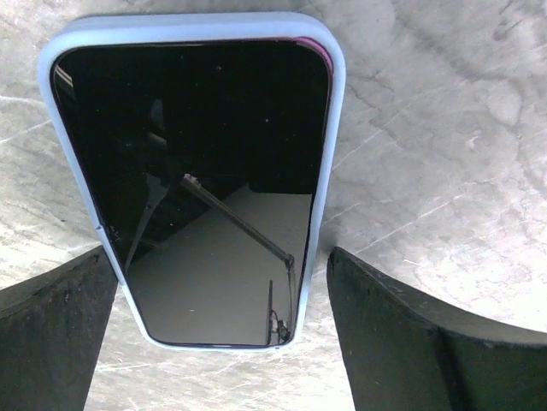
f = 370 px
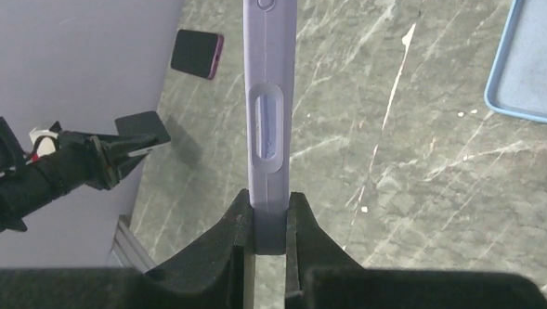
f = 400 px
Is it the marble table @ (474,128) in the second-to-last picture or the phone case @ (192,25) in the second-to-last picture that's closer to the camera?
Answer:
The phone case
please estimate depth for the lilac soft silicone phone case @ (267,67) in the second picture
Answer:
10.0cm
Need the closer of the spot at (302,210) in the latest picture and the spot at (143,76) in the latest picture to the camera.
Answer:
The spot at (302,210) in the latest picture
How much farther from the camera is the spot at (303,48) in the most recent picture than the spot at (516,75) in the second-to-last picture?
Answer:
36.2cm
